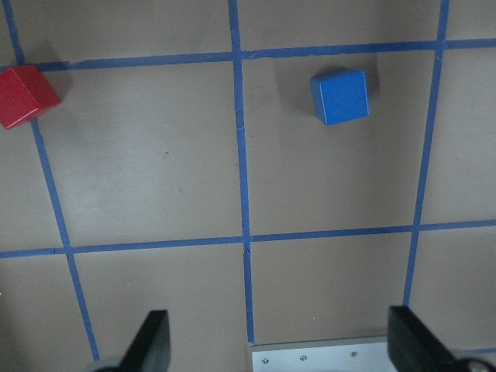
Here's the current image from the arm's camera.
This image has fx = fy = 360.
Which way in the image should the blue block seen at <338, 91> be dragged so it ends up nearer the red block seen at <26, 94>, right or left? Left
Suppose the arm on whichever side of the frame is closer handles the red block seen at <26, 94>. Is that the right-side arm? No
